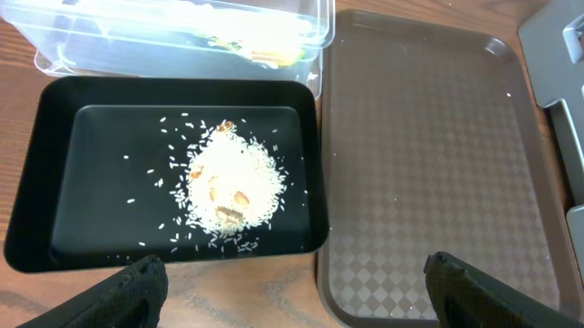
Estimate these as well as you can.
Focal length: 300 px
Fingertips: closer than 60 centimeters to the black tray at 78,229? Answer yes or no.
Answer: yes
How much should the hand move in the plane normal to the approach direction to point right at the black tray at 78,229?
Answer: 20.8 centimeters left, then 10.8 centimeters down
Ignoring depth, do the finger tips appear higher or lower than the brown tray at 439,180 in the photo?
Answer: lower
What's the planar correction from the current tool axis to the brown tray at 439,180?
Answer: 17.8 centimeters right, then 10.5 centimeters down
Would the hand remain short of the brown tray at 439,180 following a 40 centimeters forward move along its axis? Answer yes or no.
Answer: no
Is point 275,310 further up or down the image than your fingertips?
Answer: down
